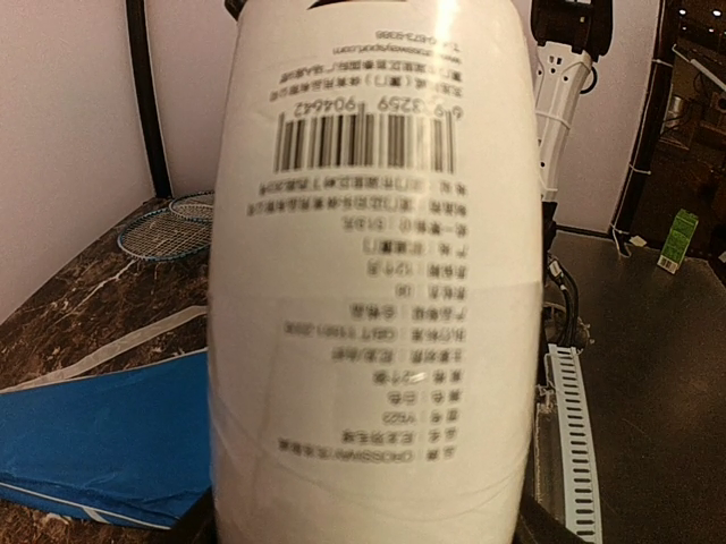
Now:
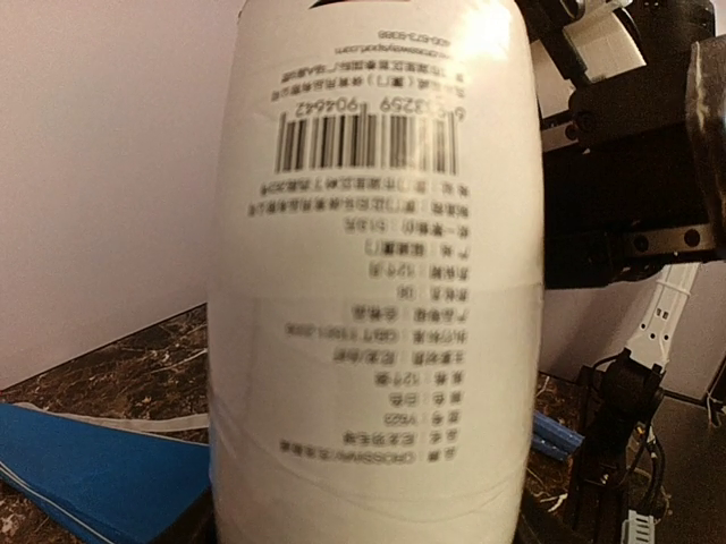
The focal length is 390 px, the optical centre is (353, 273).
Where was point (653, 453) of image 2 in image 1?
[563, 286]
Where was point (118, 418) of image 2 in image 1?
[35, 378]
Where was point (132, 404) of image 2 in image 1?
[44, 359]
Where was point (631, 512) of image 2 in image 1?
[551, 346]
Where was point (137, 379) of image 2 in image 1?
[44, 334]
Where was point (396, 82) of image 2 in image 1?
moved
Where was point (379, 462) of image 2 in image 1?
moved
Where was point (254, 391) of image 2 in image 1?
moved
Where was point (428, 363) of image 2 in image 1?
moved
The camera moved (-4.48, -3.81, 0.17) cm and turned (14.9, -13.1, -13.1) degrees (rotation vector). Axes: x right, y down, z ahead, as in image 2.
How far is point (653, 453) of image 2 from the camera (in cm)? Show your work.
Match in image 1: (563, 286)
Lens distortion: too large to triangulate
Estimated depth ≈ 39.3 cm
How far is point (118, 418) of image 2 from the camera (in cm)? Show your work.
Match in image 1: (35, 378)
Lens distortion: too large to triangulate
Estimated depth ≈ 42.4 cm
